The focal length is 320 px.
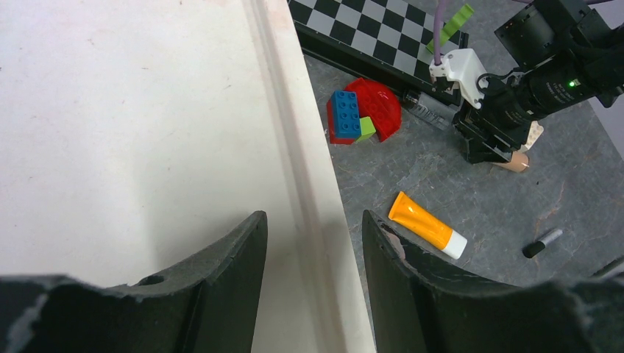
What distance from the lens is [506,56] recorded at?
24.60 inches

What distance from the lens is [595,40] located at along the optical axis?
0.303 metres

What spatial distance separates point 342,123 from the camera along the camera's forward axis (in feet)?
1.387

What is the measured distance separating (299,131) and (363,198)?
0.291m

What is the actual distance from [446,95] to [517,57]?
0.480ft

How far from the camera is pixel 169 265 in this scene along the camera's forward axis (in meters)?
0.138

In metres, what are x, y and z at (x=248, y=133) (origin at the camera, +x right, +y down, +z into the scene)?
(-0.035, -0.023, 0.164)

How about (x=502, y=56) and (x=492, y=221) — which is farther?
(x=502, y=56)

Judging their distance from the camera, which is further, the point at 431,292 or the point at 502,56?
the point at 502,56

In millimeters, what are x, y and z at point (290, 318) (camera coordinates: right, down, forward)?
(-12, 64, 144)

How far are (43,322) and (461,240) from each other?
0.476 metres

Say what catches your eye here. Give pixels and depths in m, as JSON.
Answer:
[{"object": "white cap", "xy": [455, 245], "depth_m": 0.440}, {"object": "thin black pencil", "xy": [543, 241], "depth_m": 0.499}, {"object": "white bin", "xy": [148, 132], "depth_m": 0.149}]

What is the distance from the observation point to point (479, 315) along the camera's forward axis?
4.6cm

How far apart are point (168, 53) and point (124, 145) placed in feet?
0.175

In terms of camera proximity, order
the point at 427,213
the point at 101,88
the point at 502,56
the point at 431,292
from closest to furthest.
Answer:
the point at 431,292
the point at 101,88
the point at 427,213
the point at 502,56

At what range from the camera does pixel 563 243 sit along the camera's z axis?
52.2 centimetres

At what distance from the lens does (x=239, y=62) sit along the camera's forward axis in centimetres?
17.4

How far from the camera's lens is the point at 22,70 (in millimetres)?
139
